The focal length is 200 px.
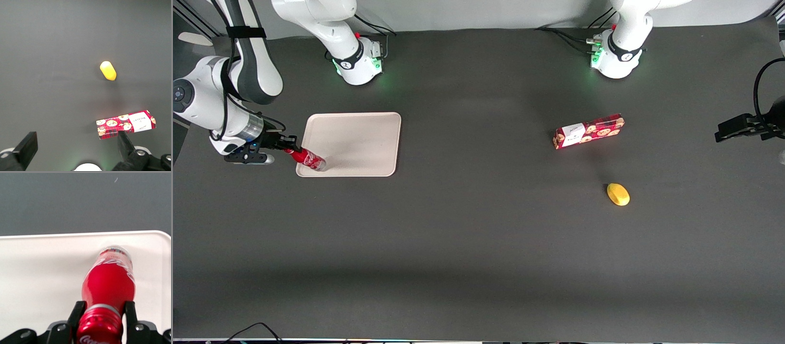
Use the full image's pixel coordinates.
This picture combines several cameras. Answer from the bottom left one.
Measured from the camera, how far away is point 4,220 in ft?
1.036

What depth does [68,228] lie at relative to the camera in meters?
0.302

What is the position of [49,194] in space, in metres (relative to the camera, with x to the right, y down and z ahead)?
(-0.053, -0.095, 0.292)

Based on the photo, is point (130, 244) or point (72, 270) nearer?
point (130, 244)

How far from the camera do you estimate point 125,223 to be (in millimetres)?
286

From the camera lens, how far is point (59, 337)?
10.9 centimetres

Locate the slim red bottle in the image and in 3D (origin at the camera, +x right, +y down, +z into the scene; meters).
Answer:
(108,285), at (0.019, 0.022, 0.162)

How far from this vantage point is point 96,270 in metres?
0.187

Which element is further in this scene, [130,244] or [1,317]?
[1,317]

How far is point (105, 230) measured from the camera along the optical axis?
11.55 inches

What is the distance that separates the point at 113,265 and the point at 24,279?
0.196 metres

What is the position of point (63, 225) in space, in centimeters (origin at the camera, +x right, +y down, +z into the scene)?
(-3.3, -5.0, 30.2)

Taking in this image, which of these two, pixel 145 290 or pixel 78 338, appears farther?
pixel 145 290

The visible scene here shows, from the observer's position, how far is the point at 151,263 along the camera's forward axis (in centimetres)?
29.5

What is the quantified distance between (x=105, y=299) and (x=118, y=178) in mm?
192

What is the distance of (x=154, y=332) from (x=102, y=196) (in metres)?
0.217

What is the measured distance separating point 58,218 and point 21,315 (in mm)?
180

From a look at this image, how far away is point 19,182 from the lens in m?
0.295
